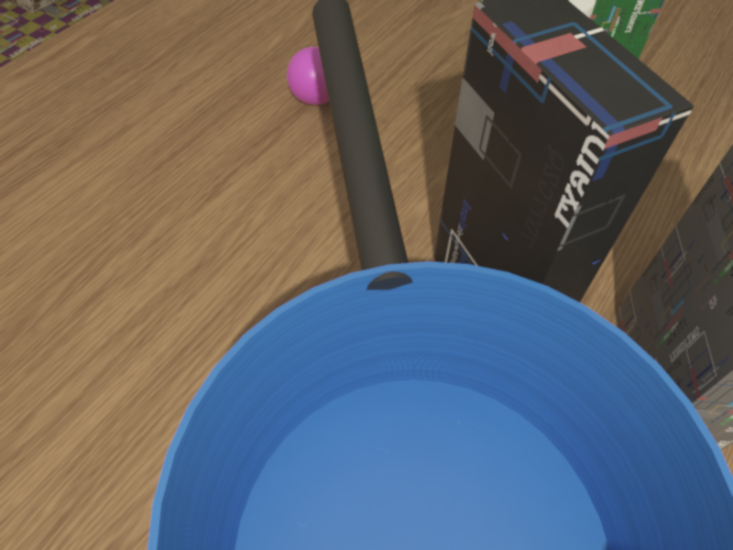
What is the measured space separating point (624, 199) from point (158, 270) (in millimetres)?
292

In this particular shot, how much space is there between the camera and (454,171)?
1.036ft

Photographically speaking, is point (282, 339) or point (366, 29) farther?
point (366, 29)

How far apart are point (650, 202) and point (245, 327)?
305mm

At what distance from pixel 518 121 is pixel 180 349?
0.783 feet

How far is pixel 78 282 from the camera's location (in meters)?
0.383

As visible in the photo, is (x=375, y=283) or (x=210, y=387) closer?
(x=210, y=387)

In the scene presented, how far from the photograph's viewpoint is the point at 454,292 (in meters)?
0.263

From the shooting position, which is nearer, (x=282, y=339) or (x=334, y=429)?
(x=282, y=339)

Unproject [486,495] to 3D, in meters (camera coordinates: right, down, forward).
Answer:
(0.063, 0.116, 0.302)

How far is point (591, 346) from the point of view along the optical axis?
0.806 feet

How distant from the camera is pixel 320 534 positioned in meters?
0.291

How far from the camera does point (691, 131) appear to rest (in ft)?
1.529

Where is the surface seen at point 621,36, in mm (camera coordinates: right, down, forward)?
(172, -161, 386)

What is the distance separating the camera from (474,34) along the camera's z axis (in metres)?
0.251

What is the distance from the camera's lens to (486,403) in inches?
13.01

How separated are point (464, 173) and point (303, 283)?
13.5 centimetres

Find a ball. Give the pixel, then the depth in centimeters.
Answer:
(307, 77), 45.1 centimeters
